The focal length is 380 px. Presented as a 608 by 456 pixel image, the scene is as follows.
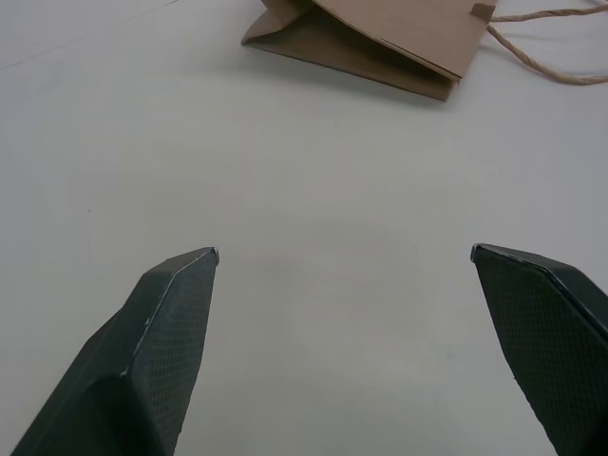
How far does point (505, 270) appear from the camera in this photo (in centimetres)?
8.5

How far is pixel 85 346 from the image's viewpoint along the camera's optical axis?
0.201 feet

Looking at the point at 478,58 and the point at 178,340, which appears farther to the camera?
the point at 478,58

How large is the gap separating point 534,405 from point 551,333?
1.7cm

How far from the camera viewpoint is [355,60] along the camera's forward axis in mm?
243

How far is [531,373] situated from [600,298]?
0.021 metres

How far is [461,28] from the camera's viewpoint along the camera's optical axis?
0.235 m

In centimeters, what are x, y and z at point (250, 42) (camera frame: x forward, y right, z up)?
(26.6, -3.6, 13.6)

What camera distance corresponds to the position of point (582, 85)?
0.230 metres

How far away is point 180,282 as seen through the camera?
7.4 centimetres

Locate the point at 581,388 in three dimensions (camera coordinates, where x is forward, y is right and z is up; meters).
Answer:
(0.062, 0.047, -0.026)

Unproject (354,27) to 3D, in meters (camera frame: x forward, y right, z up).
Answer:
(0.217, 0.032, 0.121)

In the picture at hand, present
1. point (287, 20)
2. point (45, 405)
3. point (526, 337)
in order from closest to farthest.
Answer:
point (45, 405) < point (526, 337) < point (287, 20)

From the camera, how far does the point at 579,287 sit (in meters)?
0.065

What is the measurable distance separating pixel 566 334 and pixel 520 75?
9.18 inches

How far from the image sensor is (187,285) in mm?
77

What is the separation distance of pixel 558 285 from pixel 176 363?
71mm

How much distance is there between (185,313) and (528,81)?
10.29 inches

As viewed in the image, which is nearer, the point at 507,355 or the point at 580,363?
the point at 580,363

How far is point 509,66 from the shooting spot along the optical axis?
0.244m

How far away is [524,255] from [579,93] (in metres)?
0.213

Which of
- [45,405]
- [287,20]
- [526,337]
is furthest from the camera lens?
[287,20]

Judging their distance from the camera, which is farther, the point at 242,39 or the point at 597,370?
the point at 242,39
